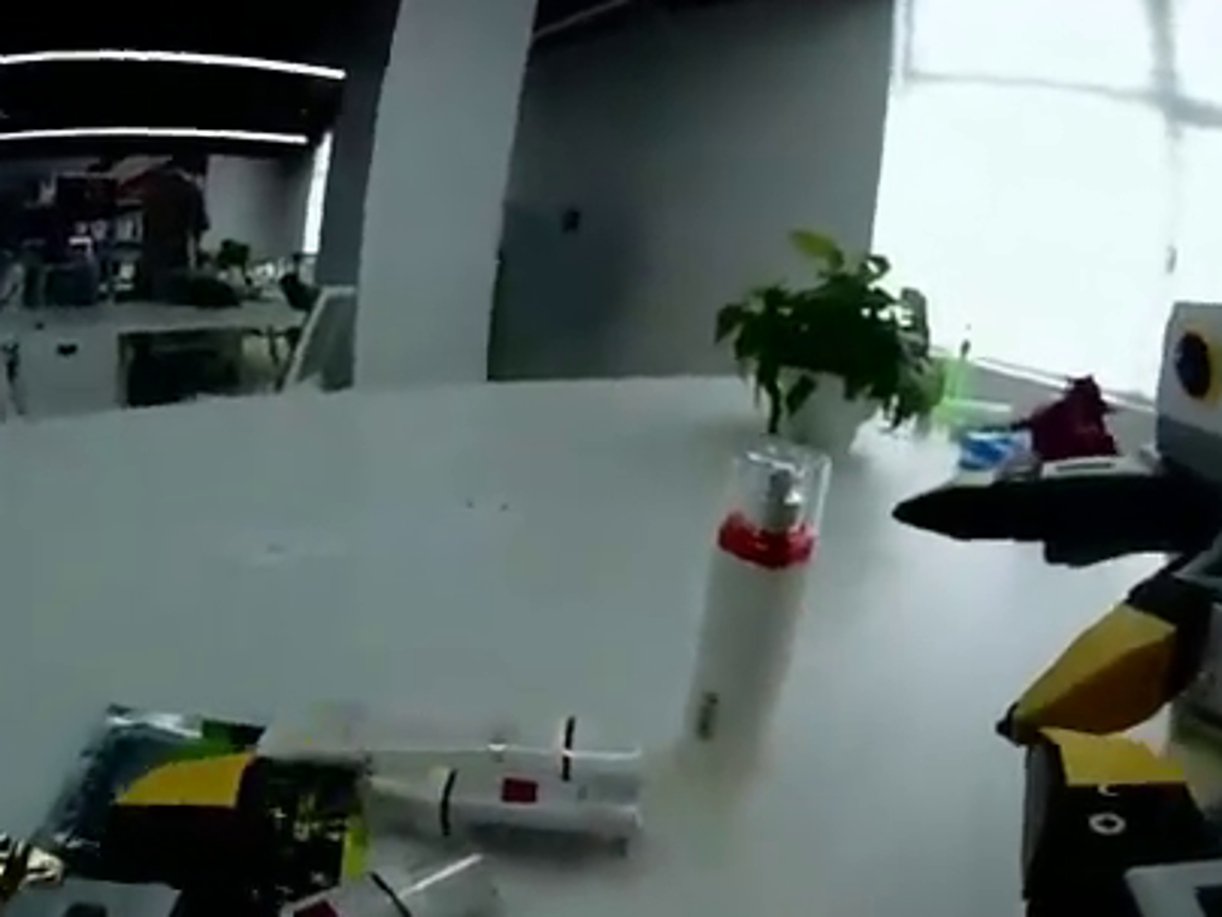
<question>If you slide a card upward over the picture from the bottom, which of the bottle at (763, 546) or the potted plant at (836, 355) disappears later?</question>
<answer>the potted plant</answer>
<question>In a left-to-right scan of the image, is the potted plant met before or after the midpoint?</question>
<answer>after</answer>
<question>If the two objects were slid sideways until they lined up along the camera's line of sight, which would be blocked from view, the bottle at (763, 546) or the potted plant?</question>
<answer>the potted plant</answer>
